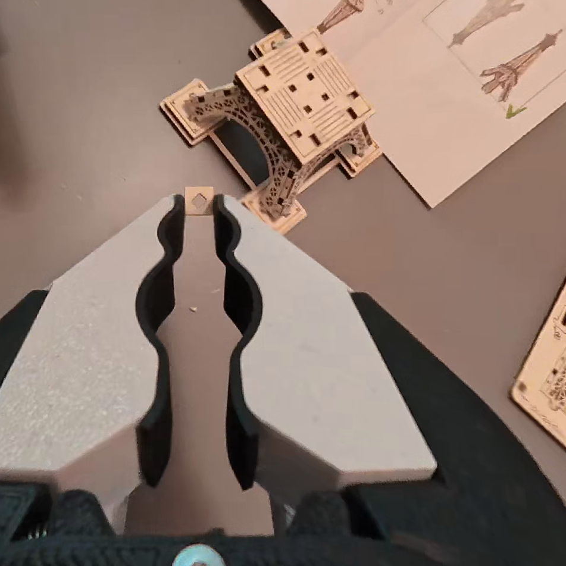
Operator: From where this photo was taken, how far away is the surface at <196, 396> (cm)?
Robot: 20.3 cm
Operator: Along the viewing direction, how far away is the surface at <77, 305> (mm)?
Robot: 86 mm
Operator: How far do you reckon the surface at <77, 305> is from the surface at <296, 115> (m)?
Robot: 0.143 m
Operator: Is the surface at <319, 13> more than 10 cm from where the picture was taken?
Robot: yes
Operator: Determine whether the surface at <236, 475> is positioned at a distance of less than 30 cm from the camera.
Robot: yes
